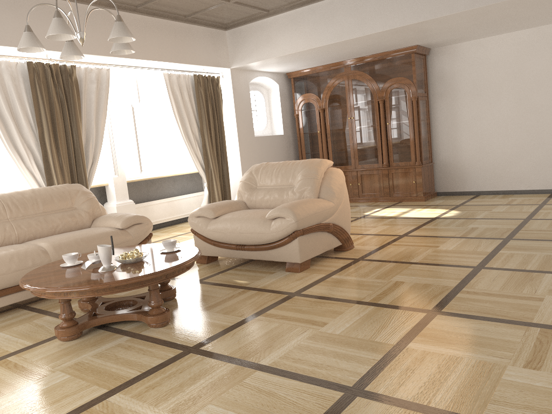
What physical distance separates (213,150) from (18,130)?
275cm

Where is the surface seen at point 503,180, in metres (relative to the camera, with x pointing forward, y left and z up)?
(7.10, -3.38, 0.40)

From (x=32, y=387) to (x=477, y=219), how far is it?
15.5 feet

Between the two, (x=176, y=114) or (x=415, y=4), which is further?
(x=176, y=114)

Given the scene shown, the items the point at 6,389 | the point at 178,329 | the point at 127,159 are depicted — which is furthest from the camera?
the point at 127,159

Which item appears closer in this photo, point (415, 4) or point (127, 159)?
point (415, 4)

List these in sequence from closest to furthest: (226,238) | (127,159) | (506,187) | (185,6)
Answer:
1. (226,238)
2. (185,6)
3. (127,159)
4. (506,187)

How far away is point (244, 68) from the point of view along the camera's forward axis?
24.3 feet

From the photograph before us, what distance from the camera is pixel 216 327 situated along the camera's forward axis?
9.59ft

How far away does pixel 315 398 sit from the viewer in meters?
1.99

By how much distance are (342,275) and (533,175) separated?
4.53m

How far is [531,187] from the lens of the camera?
6.89m

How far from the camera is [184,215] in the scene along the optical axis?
7.58 m

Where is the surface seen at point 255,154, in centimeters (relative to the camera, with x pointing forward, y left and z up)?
(777, 33, 85)

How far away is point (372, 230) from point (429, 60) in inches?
138

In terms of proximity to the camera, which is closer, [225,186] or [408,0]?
[408,0]

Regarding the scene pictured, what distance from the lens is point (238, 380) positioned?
2.22 m

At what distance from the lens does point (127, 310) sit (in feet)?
10.4

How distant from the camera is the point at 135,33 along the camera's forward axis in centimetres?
593

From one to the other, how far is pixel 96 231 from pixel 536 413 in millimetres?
3624

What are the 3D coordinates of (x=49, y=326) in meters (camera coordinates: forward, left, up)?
(3.27, 1.55, -0.82)

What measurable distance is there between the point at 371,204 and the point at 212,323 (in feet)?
16.3

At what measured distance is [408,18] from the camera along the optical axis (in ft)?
18.3
